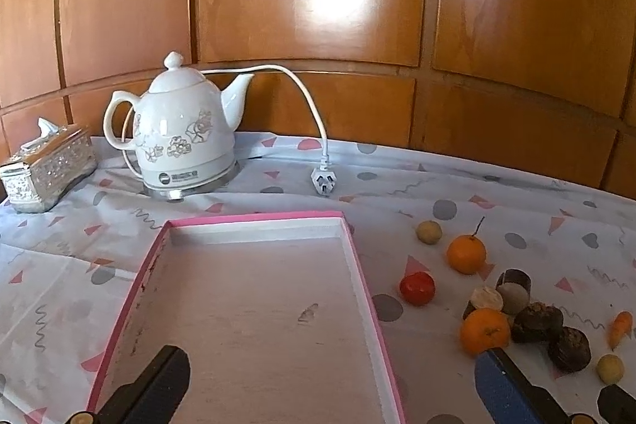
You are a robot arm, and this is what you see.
Operator: To move the white kettle away from the middle of the image, do I slide it right or left?
Robot: left
Operator: From the camera's view, the space between the orange near (484, 330) and the small tan fruit near (611, 368) lies on which side of the orange near (484, 330), left or right?
Robot: right
Operator: From the camera's view, does putting your hand on the left side of the small tan fruit near (611, 368) and pushing move the small tan fruit near (611, 368) toward the orange near (484, 330)?
Robot: no
Operator: Trimming the picture from its left side, which would disappear sooner: the white kettle or the red tomato near (416, 287)?
Robot: the white kettle
Operator: Suppose the red tomato near (416, 287) gets nudged to the left in the picture; would it end up more centred?
Robot: yes
Operator: A robot reported the white kettle as the more distant object compared with the orange near (484, 330). Was that report accurate?
Robot: yes
